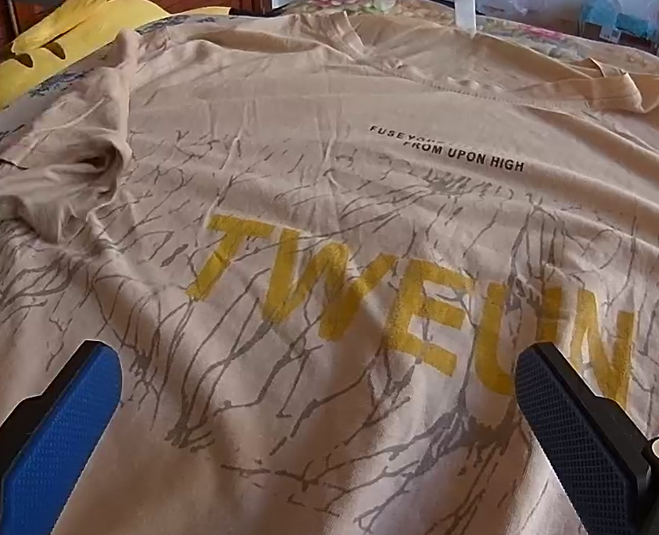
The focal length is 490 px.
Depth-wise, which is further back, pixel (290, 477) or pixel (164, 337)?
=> pixel (164, 337)
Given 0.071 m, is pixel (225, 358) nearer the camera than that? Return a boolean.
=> False
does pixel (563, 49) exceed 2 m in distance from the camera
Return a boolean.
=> False
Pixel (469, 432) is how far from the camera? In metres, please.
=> 0.144
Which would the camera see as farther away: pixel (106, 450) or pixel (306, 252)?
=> pixel (306, 252)
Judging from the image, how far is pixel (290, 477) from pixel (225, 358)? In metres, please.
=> 0.049
